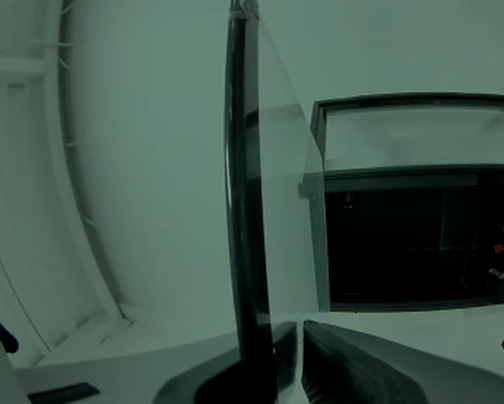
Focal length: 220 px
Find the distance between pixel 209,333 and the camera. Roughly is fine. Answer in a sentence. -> The estimated depth of pixel 209,333 from the camera is 1.36 m.
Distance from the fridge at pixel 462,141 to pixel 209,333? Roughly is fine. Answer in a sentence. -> The distance of pixel 209,333 from the fridge at pixel 462,141 is about 1.73 m.
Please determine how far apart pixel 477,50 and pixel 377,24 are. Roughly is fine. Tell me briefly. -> distance from pixel 477,50 to pixel 377,24 is roughly 0.41 m
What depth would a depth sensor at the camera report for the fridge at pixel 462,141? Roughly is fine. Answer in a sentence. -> The fridge at pixel 462,141 is at a depth of 0.58 m.
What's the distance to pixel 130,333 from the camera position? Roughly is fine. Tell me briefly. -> By my estimate, pixel 130,333 is 1.50 m from the camera.
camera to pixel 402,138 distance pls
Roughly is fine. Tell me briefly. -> By my estimate, pixel 402,138 is 0.67 m from the camera.
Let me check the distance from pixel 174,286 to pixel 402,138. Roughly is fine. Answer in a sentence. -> Measured in 3D, the distance from pixel 174,286 to pixel 402,138 is 1.47 m.
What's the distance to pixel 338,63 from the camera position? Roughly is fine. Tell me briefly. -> The distance between the lens and pixel 338,63 is 0.71 m.
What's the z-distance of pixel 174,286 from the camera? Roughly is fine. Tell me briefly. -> The distance from the camera to pixel 174,286 is 1.36 m.
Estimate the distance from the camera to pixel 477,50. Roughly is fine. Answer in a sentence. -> The estimated depth of pixel 477,50 from the camera is 0.47 m.
